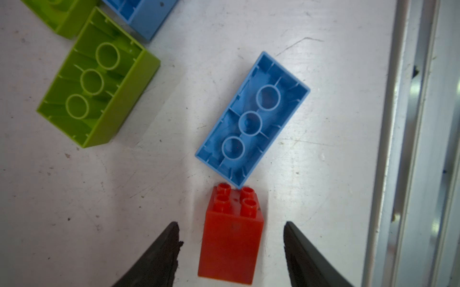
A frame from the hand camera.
1. From the camera's viewpoint, would 'go left of the upturned green brick at (98, 79)' be a good hint for finding the red brick at (231, 246)?
no
2. To open up the sideways distance to the upturned green brick at (98, 79), should the arm shift right or left as seen by the wrist camera?
right
